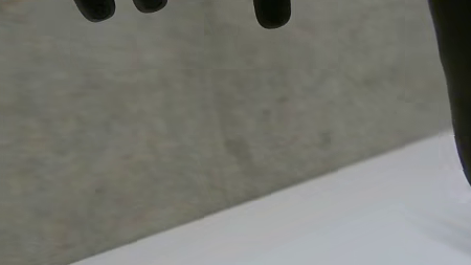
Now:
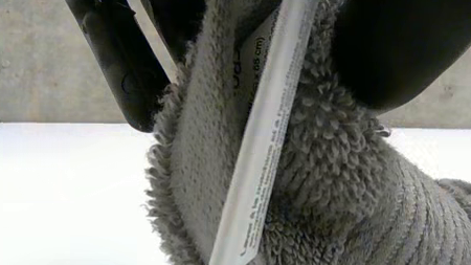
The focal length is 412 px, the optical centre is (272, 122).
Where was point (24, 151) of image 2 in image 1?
out of view
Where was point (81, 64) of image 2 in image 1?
out of view
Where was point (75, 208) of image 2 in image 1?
out of view
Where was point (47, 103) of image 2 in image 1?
out of view
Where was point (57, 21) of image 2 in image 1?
out of view
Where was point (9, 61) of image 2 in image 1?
out of view
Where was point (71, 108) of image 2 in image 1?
out of view
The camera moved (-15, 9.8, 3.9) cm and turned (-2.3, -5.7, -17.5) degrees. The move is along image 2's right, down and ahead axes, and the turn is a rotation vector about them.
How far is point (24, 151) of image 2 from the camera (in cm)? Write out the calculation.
Same point in image 1: out of view, so can't triangulate
Depth ≈ 49.9 cm
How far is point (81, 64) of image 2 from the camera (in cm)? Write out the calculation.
Same point in image 1: out of view, so can't triangulate
Depth ≈ 59.0 cm
